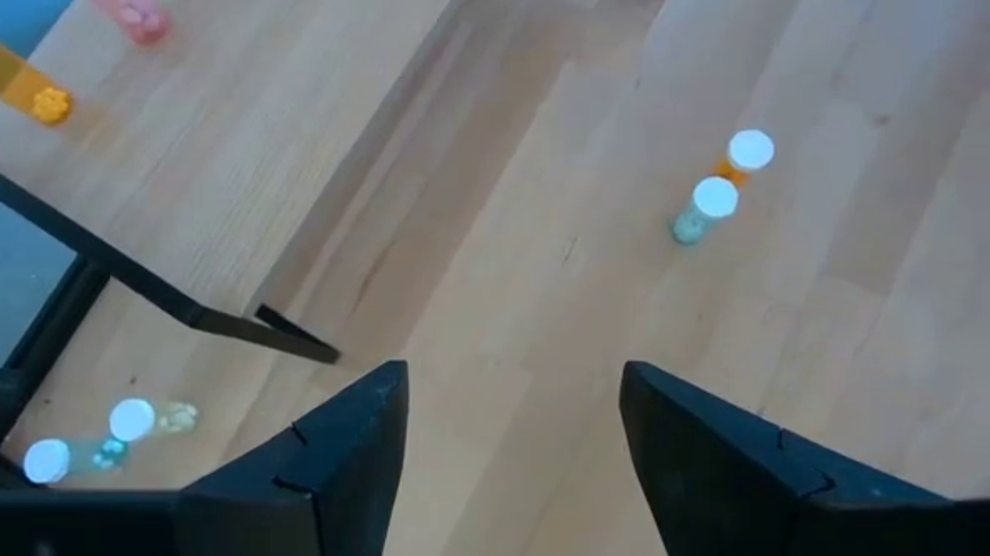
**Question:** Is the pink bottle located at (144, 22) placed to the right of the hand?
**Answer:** No

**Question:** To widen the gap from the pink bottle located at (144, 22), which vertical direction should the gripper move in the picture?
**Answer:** Down

